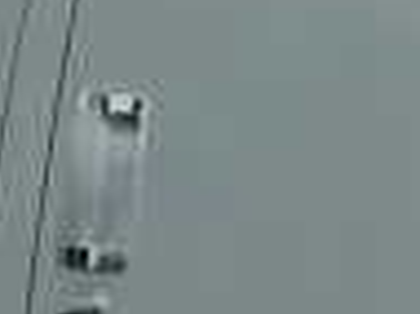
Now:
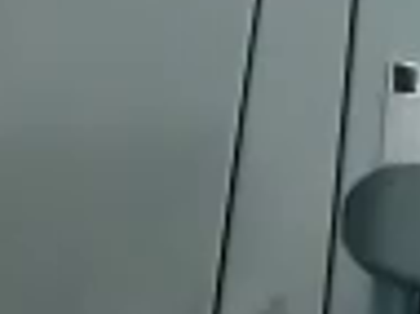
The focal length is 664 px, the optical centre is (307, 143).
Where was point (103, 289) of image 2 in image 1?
out of view
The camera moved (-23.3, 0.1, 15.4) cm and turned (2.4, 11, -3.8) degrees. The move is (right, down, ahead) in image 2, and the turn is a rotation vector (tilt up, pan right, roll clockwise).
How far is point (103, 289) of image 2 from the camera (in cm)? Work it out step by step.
Same point in image 1: out of view, so can't triangulate
Depth by eye ≈ 15.9 cm
